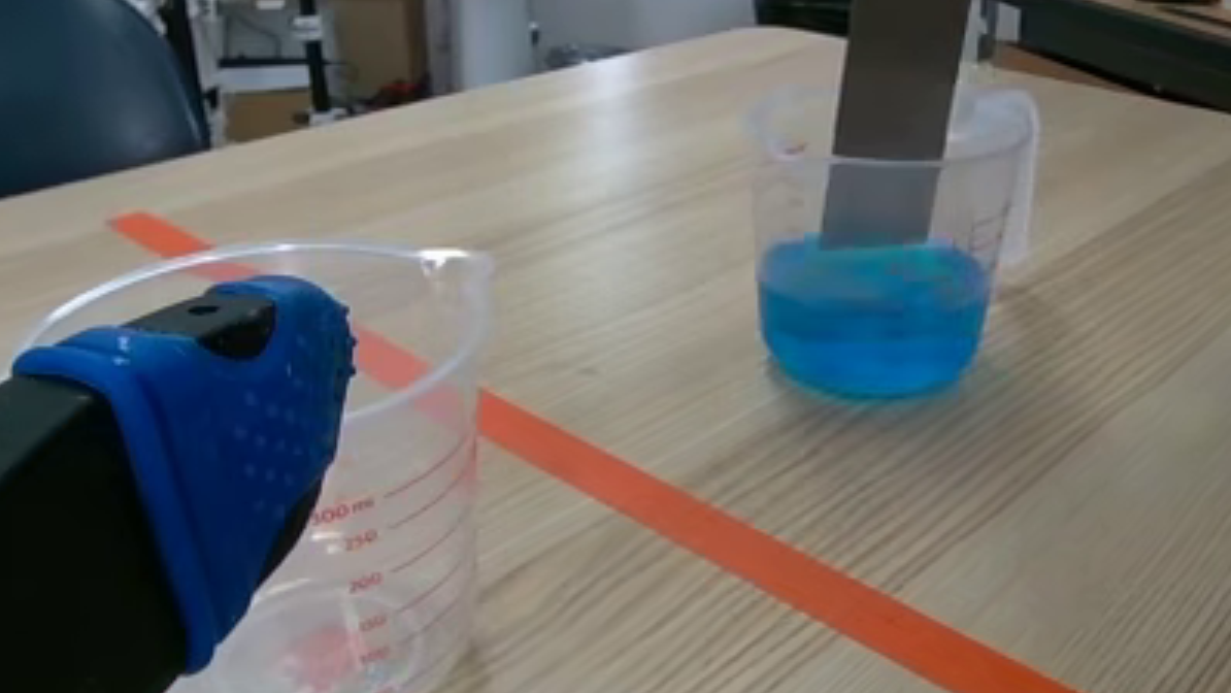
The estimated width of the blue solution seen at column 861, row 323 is 7.2 cm.
